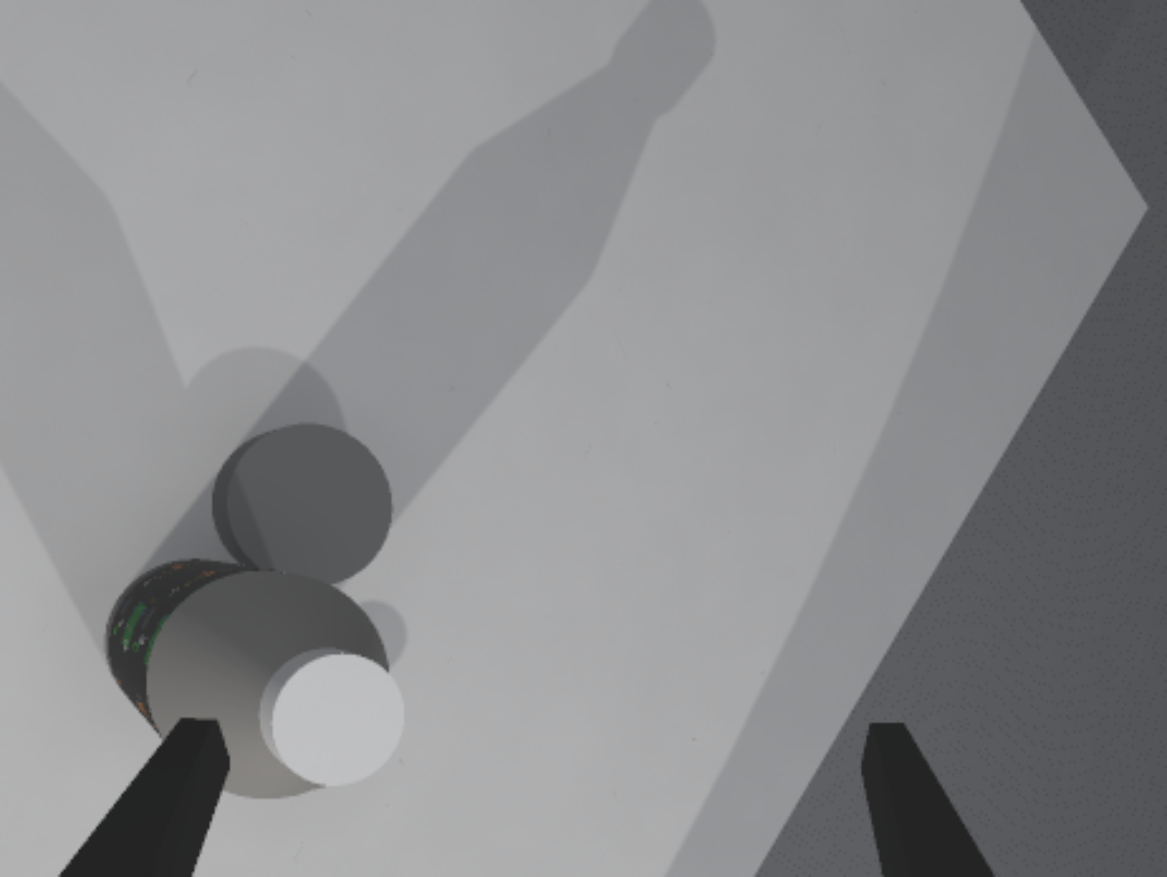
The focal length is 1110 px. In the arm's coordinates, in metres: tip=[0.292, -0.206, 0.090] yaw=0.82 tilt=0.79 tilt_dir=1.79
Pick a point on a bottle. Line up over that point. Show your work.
Bottle: pixel (238, 660)
Where the gripper would land if lowered vertically: (343, 662)
Offset right in the picture ≈ -0.016 m
Offset up in the picture ≈ -0.003 m
Picture right, in the arm's axes = (cos(yaw), sin(yaw)) = (cos(0.82), sin(0.82)) = (0.682, 0.731)
Picture up, in the arm's axes = (-sin(yaw), cos(yaw)) = (-0.731, 0.682)
Move = offset right * picture right + offset up * picture up = -0.016 * (0.682, 0.731) + (-0.003) * (-0.731, 0.682) = (-0.009, -0.014) m
Goal = tip + move = (0.292, -0.206) + (-0.009, -0.014) = (0.283, -0.220) m
Length of the move = sqrt((-0.009)^2 + (-0.014)^2) = 0.017 m
Lined up to begin with (within 0.02 m)? 0.017 < 0.02, so yes
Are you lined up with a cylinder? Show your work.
Cylinder: pixel (304, 504)
Where the gripper would land if lowered vertically: (343, 662)
Offset right in the picture ≈ 0.032 m (measured parallel to the ground, though from here the point appears left of the landing spot)
Offset up in the picture ≈ 0.038 m
Picture right, in the arm's axes = (cos(yaw), sin(yaw)) = (cos(0.82), sin(0.82)) = (0.682, 0.731)
Picture up, in the arm's axes = (-sin(yaw), cos(yaw)) = (-0.731, 0.682)
Move = offset right * picture right + offset up * picture up = 0.032 * (0.682, 0.731) + 0.038 * (-0.731, 0.682) = (-0.006, 0.049) m
Goal = tip + move = (0.292, -0.206) + (-0.006, 0.049) = (0.286, -0.157) m
Length of the move = sqrt((-0.006)^2 + 0.049^2) = 0.049 m
Lined up (within 0.02 m)? 0.049 >= 0.02, so no
